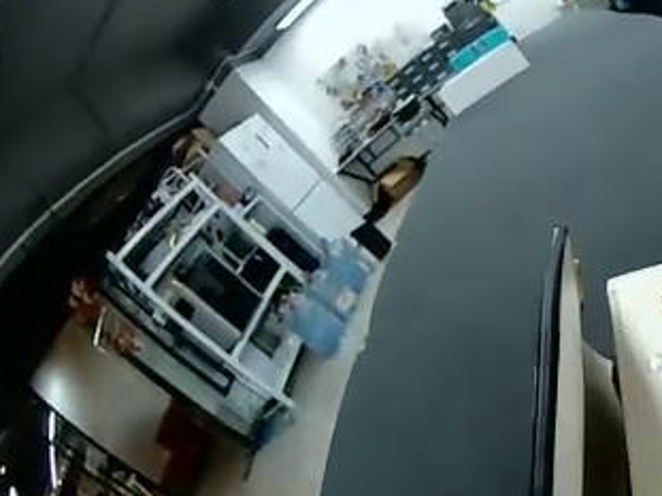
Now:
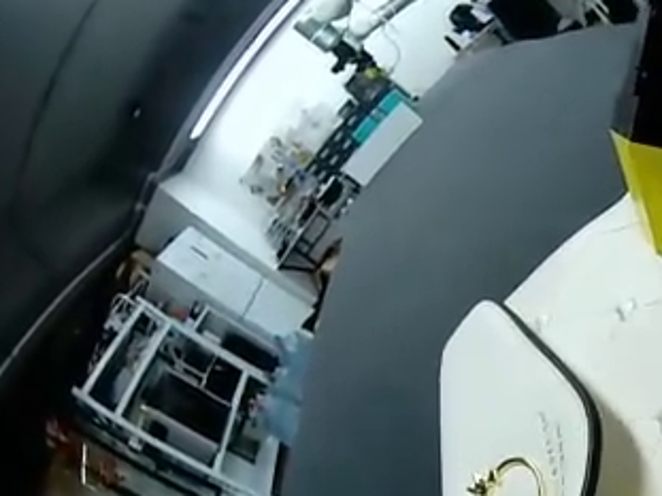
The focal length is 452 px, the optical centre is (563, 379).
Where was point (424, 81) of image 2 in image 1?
[527, 25]
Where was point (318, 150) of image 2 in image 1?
[403, 66]
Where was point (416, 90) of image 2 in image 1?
[515, 31]
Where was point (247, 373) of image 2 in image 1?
[285, 269]
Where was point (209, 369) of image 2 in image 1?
[248, 257]
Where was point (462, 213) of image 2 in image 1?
[593, 180]
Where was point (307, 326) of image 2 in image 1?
[356, 235]
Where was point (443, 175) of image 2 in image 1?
[564, 131]
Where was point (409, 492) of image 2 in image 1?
[520, 450]
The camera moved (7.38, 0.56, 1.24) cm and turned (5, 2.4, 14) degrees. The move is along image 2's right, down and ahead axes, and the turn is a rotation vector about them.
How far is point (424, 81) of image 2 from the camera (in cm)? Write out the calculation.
Same point in image 1: (527, 25)
Lens distortion: too large to triangulate
Estimated depth ≈ 413.5 cm
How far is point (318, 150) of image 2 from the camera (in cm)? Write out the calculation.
Same point in image 1: (403, 66)
Lens distortion: too large to triangulate
Estimated depth ≈ 416.6 cm
